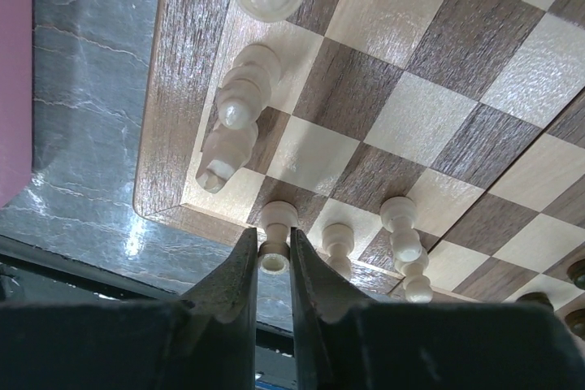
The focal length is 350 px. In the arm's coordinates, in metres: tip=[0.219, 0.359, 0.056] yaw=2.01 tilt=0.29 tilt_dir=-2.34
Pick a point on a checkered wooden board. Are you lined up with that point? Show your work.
Checkered wooden board: pixel (431, 109)
Spot straight below the gripper: (274, 237)
Offset right in the picture ~ 0.057 m
Offset up in the picture ~ 0.053 m
Picture right, in the arm's axes = (cos(yaw), sin(yaw)) = (cos(2.01), sin(2.01)) = (-0.425, 0.905)
Picture up, in the arm's axes = (-sin(yaw), cos(yaw)) = (-0.905, -0.425)
Move = offset right * picture right + offset up * picture up = 0.057 * (-0.425, 0.905) + 0.053 * (-0.905, -0.425) = (-0.072, 0.029) m
Target = tip + move = (0.219, 0.359) + (-0.072, 0.029) = (0.147, 0.388) m
Length of the move = sqrt((-0.072)**2 + 0.029**2) = 0.078 m
Lined up (within 0.02 m)? 0.078 >= 0.02, so no
